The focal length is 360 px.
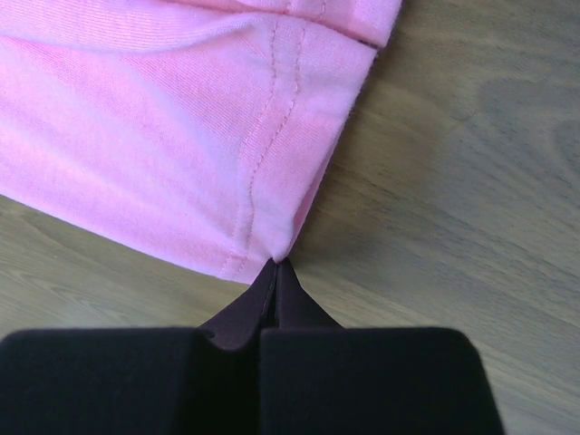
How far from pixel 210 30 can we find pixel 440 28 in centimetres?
5.6

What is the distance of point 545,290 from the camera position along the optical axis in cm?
12.7

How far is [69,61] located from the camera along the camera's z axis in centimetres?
10.8

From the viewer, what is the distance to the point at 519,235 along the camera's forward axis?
114mm

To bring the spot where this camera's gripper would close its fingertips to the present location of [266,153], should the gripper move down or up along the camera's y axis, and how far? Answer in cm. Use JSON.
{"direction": "up", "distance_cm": 3.9}

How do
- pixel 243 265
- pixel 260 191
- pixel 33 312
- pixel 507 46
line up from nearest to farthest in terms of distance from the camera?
pixel 507 46, pixel 260 191, pixel 243 265, pixel 33 312

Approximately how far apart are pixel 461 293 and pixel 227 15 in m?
0.125

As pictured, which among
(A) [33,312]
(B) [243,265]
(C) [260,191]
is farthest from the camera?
(A) [33,312]

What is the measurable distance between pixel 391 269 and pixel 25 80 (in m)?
0.143

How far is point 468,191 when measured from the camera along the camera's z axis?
0.108m

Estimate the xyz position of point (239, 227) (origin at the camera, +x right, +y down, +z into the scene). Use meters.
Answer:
(-0.019, 0.003, 0.134)

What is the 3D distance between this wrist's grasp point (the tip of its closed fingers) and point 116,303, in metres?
0.127

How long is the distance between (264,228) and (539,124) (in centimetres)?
8.8

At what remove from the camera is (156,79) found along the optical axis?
104 mm

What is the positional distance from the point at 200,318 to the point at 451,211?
149mm

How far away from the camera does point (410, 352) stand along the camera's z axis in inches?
1.28

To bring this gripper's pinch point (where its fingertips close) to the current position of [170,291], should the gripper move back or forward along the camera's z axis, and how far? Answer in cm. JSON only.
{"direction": "forward", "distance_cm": 4.3}

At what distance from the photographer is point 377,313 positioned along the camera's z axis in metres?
0.160

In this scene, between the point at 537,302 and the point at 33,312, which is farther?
the point at 33,312

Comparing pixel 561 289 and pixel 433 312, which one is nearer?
pixel 561 289

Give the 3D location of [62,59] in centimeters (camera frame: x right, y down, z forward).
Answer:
(-7.0, -4.9, 10.8)

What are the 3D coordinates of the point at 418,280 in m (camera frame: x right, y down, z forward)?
(0.049, 0.024, 0.140)

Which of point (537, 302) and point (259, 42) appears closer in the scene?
point (259, 42)

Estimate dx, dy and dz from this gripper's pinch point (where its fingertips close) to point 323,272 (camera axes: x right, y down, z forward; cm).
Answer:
(1.9, 0.3, 0.1)

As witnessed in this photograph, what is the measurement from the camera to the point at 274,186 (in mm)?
112

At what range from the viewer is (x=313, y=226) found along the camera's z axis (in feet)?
0.439

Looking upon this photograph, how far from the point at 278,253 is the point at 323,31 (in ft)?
0.259
